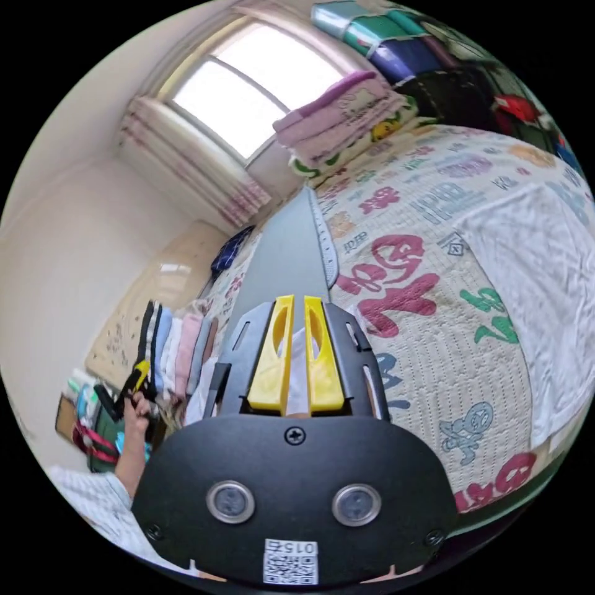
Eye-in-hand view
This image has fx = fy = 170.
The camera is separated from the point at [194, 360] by 38.9in.
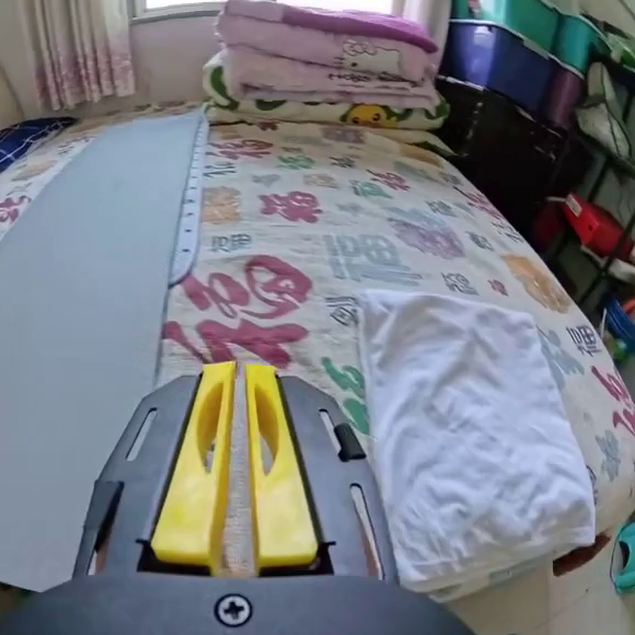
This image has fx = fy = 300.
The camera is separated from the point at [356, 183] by 52.0in.
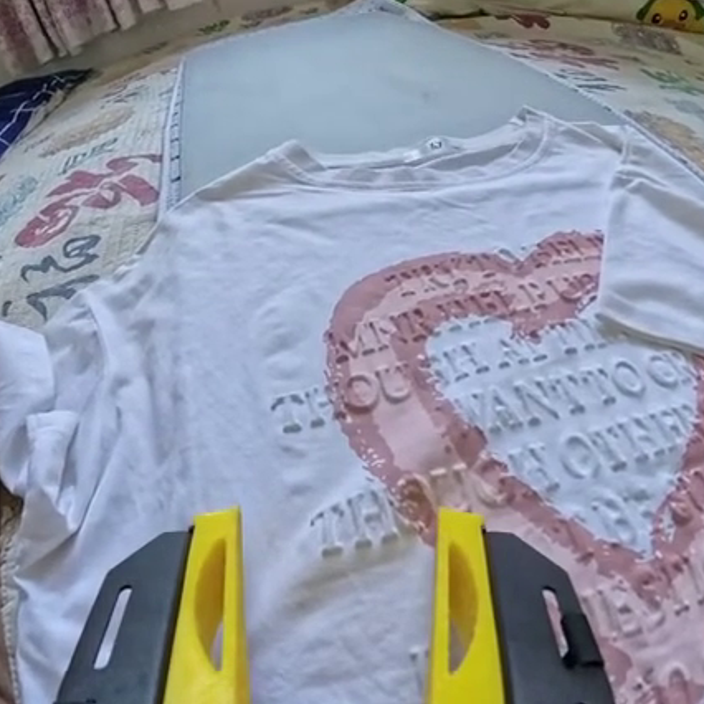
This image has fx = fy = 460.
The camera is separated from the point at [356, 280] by 23.7in.
